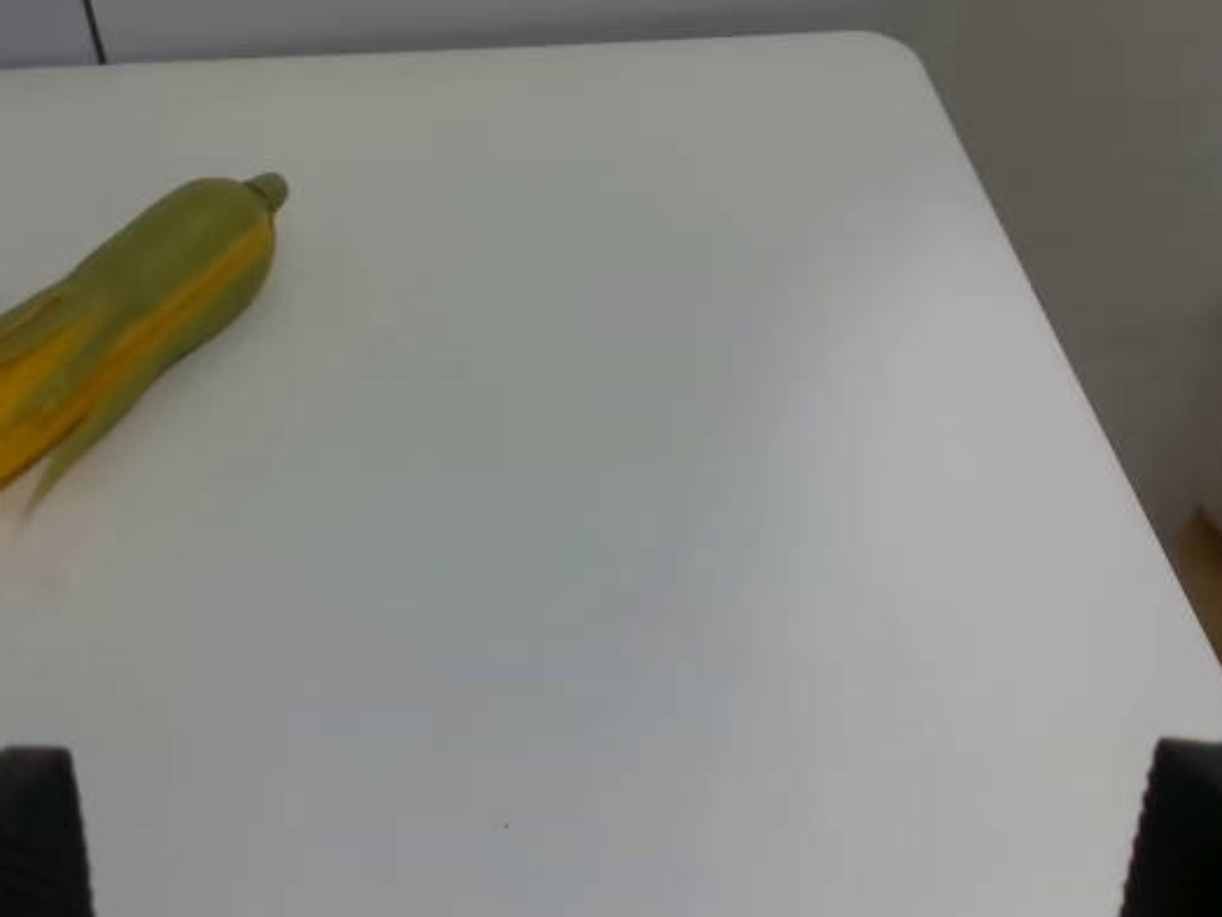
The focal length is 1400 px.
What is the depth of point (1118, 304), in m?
0.92
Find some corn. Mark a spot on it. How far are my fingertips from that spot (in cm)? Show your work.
Where the fingertips would meet: at (632, 861), depth ~ 12.0 cm
Corn: at (71, 341), depth ~ 48.7 cm
Forward = object depth - fingertip depth = 48.7 - 12.0 = 36.7 cm
Right of the fingertips ~ -17.9 cm
Down from the fingertips ~ -8.5 cm
Total distance = sqrt(forward**2 + right**2 + down**2) = sqrt(36.7**2 + (-17.9)**2 + (-8.5)**2) = 41.7 cm
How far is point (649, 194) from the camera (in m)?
0.62
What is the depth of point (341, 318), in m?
0.56
